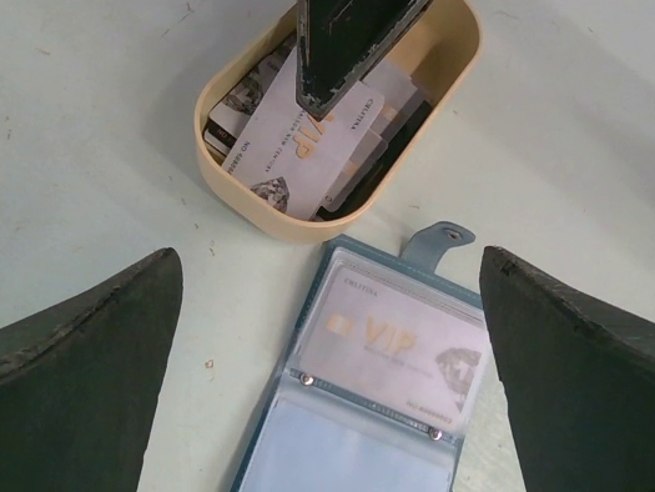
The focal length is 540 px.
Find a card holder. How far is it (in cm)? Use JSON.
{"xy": [367, 410], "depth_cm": 26.1}
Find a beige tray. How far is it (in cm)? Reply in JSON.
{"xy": [433, 54], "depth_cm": 35.2}
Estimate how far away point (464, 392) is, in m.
0.269
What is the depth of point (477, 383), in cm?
27.3
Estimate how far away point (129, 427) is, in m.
0.110
